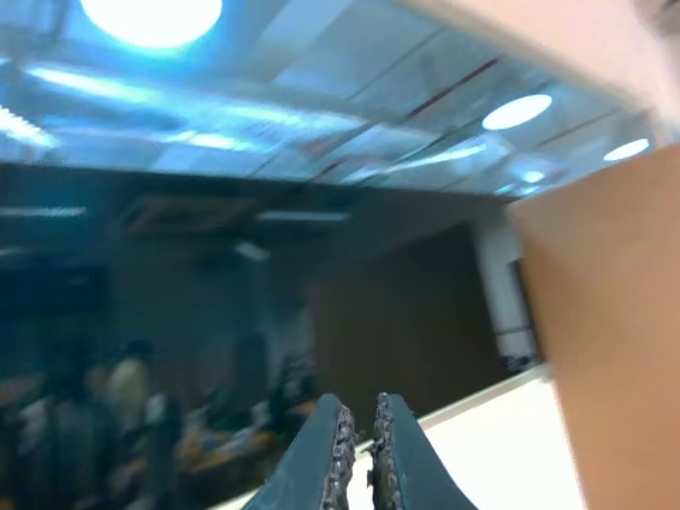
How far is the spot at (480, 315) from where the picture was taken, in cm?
Somewhere near 117.4cm.
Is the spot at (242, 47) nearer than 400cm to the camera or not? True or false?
true
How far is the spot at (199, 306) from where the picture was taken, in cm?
77.8cm from the camera.
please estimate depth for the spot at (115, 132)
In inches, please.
Its depth is about 66.0in.
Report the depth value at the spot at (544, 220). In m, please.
Estimated at 0.977m.
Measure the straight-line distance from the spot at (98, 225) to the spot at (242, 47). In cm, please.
Around 149.1cm, point to point.
